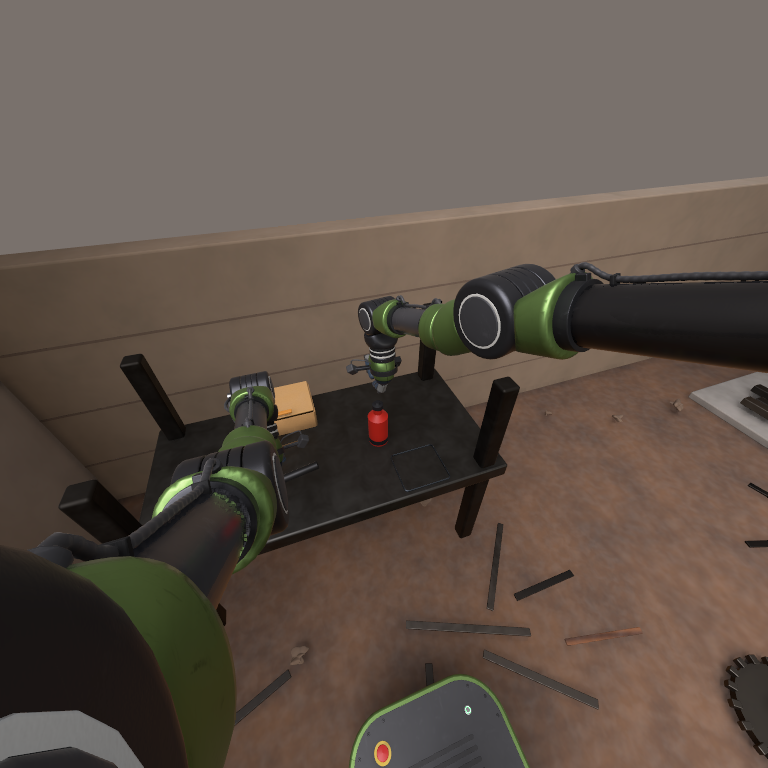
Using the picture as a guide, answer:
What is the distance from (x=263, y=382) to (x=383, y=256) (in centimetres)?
100.6

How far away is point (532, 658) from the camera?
128.2 cm

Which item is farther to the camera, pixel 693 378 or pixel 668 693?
pixel 693 378

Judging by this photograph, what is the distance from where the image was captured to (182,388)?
1528 millimetres

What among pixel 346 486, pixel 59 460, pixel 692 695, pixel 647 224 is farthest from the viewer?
pixel 647 224

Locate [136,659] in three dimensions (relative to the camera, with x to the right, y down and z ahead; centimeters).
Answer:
(-4.0, 4.4, 5.4)

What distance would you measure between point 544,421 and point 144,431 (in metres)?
2.305

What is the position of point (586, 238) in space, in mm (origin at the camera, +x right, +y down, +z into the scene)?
(1067, -767, 1756)

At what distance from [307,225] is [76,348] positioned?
3.326 ft

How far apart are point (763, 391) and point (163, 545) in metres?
3.363

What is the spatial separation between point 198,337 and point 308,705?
1.456 m

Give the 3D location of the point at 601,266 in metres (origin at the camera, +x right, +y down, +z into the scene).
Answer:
(1.251, -0.676, 1.916)

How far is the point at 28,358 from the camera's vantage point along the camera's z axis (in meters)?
1.248

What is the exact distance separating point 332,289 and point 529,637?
1650mm

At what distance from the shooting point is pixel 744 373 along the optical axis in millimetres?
2579

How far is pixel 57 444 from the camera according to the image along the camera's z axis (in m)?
1.474

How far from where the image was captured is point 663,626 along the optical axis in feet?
4.446

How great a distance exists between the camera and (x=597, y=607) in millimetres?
1408

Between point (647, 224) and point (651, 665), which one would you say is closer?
point (651, 665)

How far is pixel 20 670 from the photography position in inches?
1.39

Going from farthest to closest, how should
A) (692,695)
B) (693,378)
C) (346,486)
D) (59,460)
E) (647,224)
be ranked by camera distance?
(693,378)
(647,224)
(59,460)
(692,695)
(346,486)

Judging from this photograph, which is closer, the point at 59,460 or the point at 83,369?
the point at 83,369

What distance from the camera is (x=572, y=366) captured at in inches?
95.92
